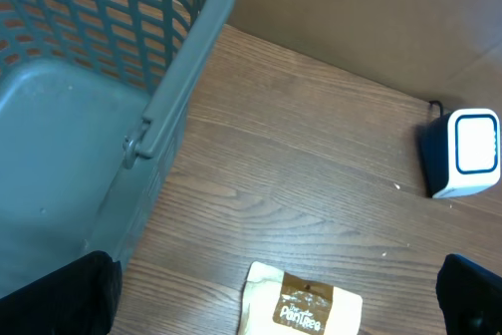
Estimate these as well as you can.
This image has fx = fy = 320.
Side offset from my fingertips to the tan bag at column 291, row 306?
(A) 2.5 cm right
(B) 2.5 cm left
(A) 2.5 cm right
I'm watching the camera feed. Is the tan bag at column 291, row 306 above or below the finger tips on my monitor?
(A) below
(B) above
(A) below
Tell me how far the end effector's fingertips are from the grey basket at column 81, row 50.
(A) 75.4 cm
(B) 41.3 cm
(B) 41.3 cm
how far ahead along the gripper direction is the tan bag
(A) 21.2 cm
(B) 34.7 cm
(A) 21.2 cm
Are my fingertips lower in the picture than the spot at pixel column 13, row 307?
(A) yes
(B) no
(B) no
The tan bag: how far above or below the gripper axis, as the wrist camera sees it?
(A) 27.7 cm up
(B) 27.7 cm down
(B) 27.7 cm down
